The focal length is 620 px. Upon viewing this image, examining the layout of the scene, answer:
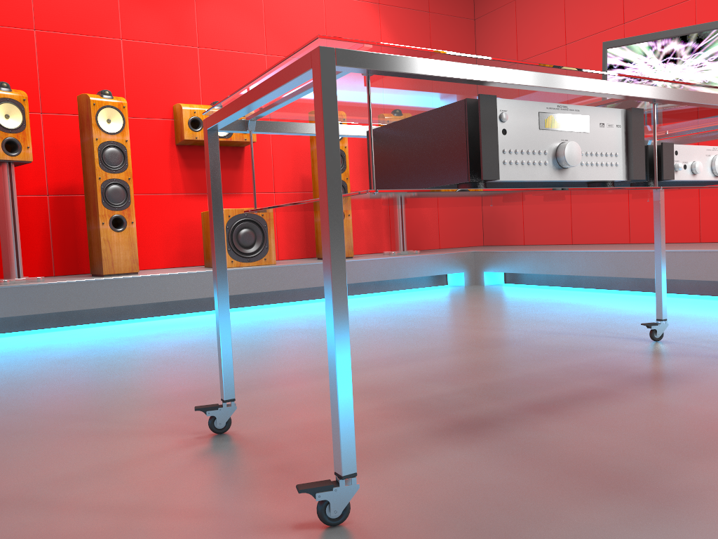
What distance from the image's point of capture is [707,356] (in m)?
1.86

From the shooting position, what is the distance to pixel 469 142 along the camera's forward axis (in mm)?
1065

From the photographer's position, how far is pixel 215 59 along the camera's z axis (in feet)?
14.2

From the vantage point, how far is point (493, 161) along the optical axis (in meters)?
1.05

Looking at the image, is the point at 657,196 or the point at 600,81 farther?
the point at 657,196

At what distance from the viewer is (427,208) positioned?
17.3 feet

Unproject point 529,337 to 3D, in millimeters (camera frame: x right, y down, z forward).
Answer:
(631, 254, 2306)

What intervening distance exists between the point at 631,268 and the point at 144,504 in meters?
3.06

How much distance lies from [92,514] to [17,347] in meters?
2.05

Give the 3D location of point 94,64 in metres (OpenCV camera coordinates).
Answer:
(-1.68, -1.30, 3.94)

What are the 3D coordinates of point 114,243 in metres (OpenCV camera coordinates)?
(-1.38, -0.14, 3.51)

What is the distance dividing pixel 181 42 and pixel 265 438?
3.62 m

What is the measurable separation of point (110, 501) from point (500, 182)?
0.86 metres

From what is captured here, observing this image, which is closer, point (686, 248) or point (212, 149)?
point (212, 149)

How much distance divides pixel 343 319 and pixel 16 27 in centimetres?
381

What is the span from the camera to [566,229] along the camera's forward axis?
4785 millimetres

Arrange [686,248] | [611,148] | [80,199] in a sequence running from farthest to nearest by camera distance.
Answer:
[80,199] → [686,248] → [611,148]

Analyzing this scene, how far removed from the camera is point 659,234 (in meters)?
2.09

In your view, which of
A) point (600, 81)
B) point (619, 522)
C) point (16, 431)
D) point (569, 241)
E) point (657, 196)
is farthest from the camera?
point (569, 241)

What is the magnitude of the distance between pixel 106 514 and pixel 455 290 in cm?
345

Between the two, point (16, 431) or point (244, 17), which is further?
point (244, 17)

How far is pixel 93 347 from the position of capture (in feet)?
8.58

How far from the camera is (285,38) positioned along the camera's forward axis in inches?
181
